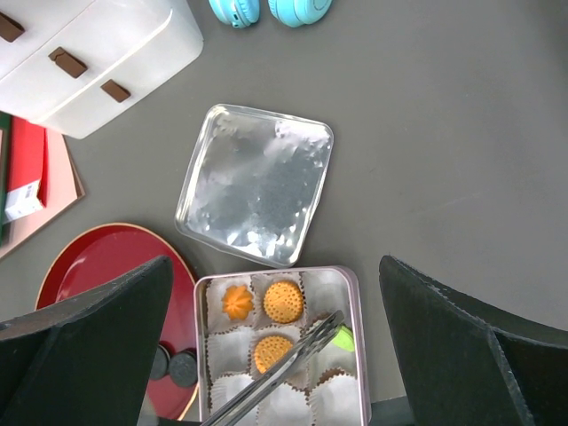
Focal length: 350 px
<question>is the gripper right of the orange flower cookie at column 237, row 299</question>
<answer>Yes.</answer>
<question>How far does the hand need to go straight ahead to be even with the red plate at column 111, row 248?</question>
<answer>21.5 cm.</answer>
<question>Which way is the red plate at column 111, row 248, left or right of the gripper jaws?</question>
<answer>Left.</answer>
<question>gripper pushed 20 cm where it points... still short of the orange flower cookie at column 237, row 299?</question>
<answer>No.</answer>
